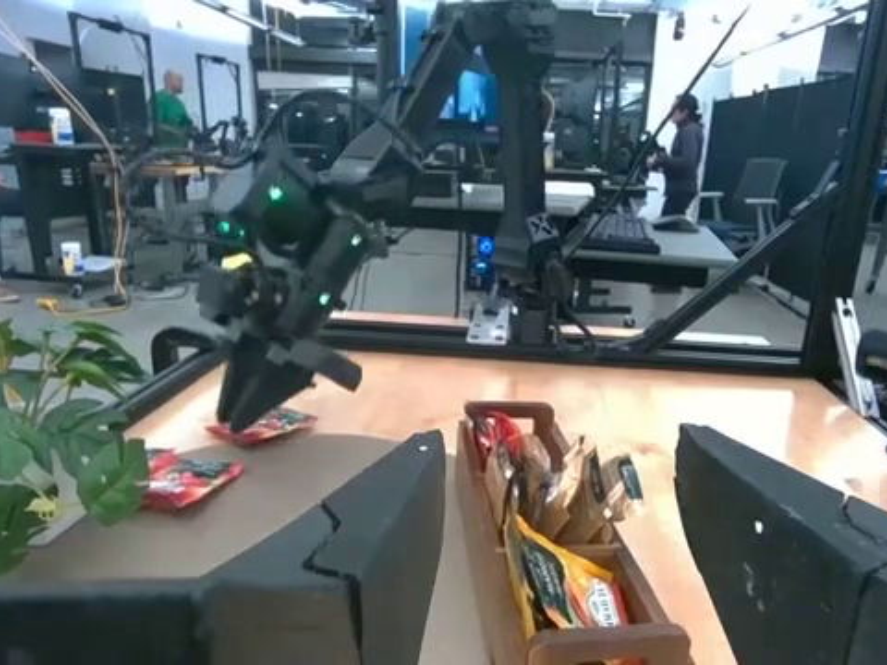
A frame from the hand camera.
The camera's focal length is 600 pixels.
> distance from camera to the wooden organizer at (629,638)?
9.8 inches.
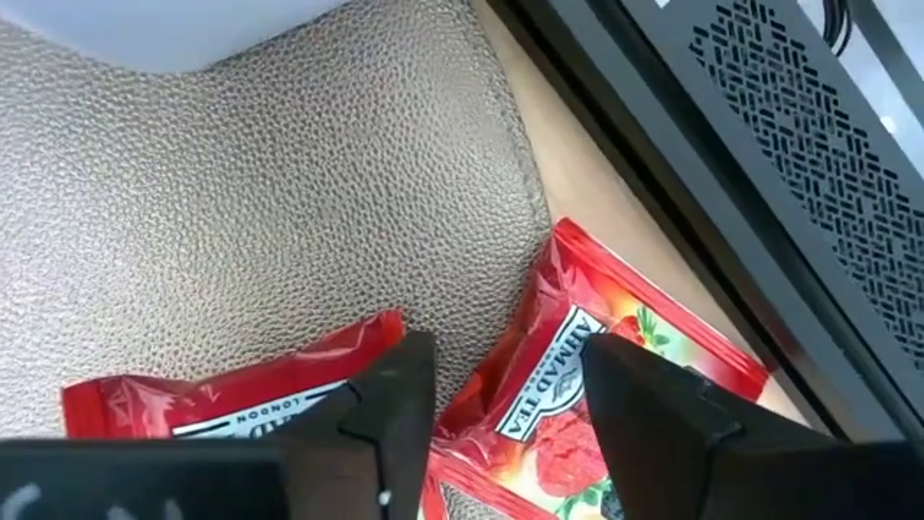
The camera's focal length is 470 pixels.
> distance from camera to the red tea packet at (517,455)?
4.1 inches.
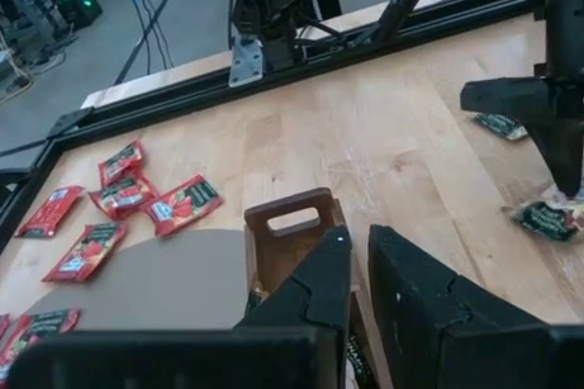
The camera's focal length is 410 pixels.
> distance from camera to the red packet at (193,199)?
17.3 inches.
